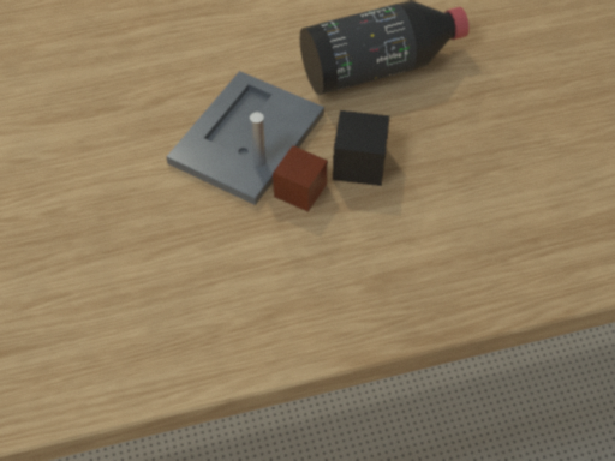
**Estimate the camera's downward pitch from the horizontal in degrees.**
55°.

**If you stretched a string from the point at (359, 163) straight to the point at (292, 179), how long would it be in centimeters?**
6 centimetres.

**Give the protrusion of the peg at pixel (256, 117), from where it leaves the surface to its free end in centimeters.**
6 centimetres.

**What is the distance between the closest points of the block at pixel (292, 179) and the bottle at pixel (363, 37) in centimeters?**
8 centimetres.

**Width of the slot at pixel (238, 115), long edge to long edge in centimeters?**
3 centimetres.

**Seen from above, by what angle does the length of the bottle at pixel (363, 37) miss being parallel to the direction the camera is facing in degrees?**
70°.

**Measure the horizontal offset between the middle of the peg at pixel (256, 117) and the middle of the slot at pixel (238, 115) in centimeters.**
6 centimetres.

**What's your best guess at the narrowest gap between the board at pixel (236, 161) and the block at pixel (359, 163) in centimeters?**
3 centimetres.

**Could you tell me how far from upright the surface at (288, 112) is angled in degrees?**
90°.

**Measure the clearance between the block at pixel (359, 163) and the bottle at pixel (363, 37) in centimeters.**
4 centimetres.

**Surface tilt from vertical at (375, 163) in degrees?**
0°.

